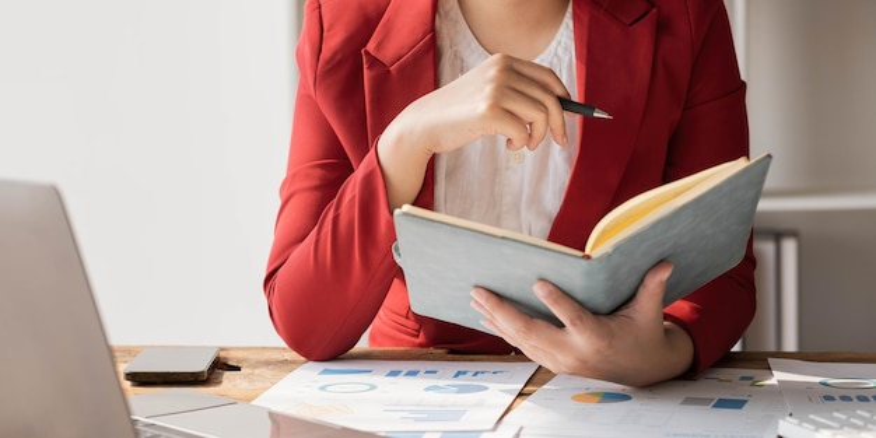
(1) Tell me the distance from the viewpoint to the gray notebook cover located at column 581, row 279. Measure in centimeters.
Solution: 123.2 cm
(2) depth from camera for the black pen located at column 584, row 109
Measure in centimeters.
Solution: 137.1 cm
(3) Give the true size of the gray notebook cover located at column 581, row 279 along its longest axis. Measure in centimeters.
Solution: 24.7 cm
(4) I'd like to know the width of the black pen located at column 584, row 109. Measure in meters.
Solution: 0.009 m
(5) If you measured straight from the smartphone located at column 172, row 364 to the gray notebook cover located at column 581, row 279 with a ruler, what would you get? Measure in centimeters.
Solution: 38.1 cm
